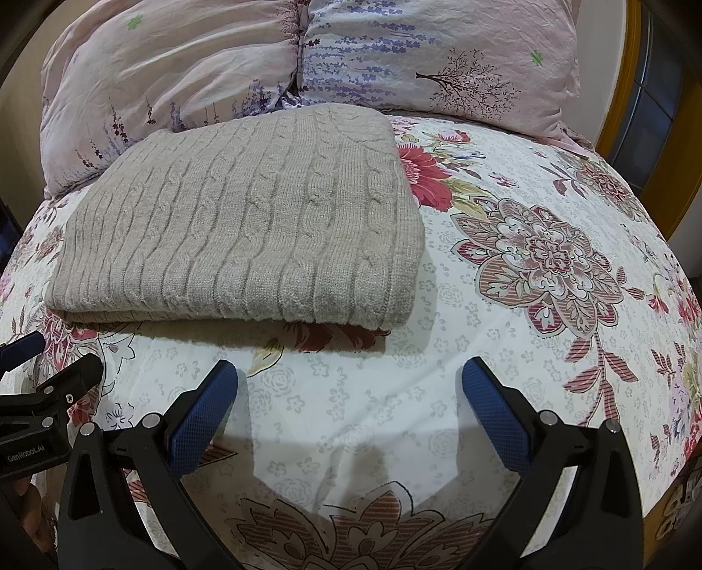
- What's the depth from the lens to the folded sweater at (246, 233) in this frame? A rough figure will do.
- around 0.11m
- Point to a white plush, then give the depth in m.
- This image doesn't seem to have a white plush in it.
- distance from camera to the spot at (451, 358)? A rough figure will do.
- around 0.11m
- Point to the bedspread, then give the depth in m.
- (505, 351), 0.11m
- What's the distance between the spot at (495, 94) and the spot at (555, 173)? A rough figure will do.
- around 0.13m
